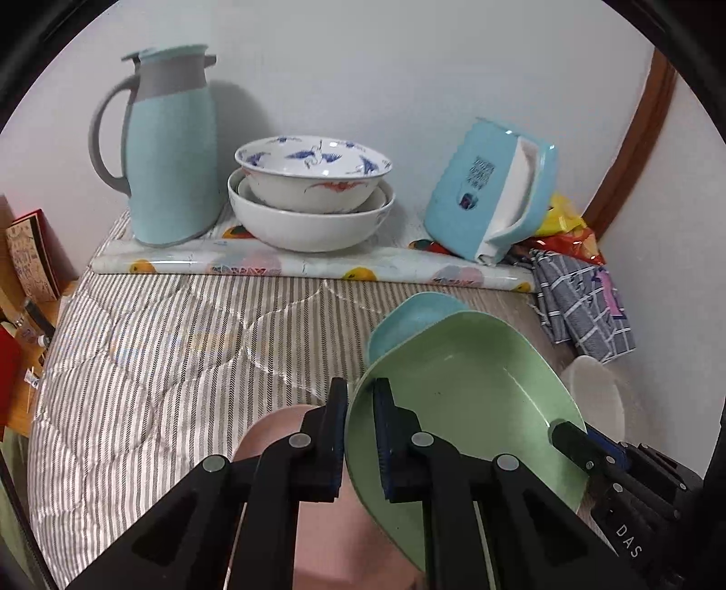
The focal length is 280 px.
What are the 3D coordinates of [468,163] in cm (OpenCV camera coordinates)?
(14.1, -19.7, 30.1)

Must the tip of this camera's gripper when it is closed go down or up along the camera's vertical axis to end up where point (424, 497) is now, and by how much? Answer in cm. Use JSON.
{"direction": "down", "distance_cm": 1.7}

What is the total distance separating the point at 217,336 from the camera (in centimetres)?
23.0

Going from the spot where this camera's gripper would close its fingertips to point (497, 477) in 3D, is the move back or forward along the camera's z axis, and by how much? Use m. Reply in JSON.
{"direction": "back", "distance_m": 0.068}

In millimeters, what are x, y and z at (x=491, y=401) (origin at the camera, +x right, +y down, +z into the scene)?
(82, 53, 152)

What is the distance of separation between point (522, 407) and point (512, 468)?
0.357ft

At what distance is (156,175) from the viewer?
0.208 m

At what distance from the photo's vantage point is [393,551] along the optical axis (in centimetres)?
14.7

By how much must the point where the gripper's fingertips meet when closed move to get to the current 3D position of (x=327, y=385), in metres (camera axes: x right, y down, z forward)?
(-0.025, 0.023, 0.095)

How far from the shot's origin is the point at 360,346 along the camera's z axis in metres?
0.257

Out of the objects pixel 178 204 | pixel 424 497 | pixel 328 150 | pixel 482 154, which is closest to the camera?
pixel 424 497

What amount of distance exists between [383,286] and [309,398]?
0.154m

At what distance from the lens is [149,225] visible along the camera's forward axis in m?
0.248

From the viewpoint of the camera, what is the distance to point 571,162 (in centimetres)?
39.3

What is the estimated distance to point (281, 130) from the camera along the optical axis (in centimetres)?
32.0

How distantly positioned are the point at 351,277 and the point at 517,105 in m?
0.416

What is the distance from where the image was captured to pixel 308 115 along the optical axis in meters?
0.312

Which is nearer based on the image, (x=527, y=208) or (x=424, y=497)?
(x=424, y=497)

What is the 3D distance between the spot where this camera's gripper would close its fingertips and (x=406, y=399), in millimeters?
30

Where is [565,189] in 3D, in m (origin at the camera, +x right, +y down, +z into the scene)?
(0.467, -0.284, 0.452)

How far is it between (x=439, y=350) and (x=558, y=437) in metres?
0.103

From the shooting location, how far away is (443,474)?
6.4 cm

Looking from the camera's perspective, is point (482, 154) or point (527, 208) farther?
point (482, 154)

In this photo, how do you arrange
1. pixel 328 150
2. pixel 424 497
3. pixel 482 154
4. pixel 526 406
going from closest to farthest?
pixel 424 497
pixel 526 406
pixel 482 154
pixel 328 150

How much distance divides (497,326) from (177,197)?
329mm

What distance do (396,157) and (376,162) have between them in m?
0.101
